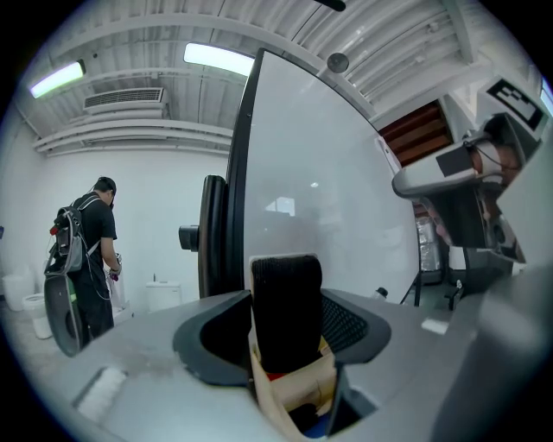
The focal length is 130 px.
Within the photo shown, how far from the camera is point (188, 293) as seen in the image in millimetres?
1323

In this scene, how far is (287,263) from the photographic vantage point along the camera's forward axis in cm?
9.2

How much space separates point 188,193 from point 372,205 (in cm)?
202.0

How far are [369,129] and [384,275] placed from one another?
0.649m

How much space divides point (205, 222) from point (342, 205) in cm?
21.4

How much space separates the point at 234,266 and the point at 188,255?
1.788 meters

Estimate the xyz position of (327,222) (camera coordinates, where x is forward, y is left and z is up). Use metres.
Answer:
(0.188, -0.071, 0.002)

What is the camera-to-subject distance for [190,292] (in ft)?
4.395

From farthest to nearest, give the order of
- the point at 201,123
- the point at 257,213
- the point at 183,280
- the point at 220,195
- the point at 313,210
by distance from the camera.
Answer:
the point at 201,123
the point at 183,280
the point at 313,210
the point at 257,213
the point at 220,195

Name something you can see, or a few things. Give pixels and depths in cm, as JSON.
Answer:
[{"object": "eraser", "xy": [285, 313], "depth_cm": 9.0}]

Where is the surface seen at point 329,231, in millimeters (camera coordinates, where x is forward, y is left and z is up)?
(187, -75, -12)

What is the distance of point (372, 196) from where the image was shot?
1.011 feet

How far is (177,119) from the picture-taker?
4.448ft

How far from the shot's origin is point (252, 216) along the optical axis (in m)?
0.130

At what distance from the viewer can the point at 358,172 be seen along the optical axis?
0.936 ft

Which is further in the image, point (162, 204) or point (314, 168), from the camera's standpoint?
point (162, 204)

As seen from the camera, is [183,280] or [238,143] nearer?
[238,143]

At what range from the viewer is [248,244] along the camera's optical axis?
12.2 cm
